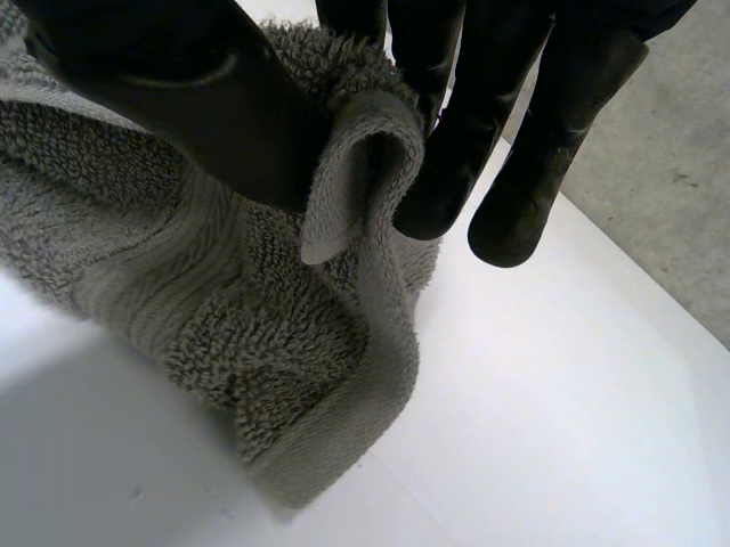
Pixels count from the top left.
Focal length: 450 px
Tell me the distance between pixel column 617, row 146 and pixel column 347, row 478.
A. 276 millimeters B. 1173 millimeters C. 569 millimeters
C
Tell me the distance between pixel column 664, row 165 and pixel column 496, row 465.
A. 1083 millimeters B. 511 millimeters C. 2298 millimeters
B
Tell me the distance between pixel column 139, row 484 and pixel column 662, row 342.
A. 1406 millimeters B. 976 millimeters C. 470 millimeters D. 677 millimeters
C
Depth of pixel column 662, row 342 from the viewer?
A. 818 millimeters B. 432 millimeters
B
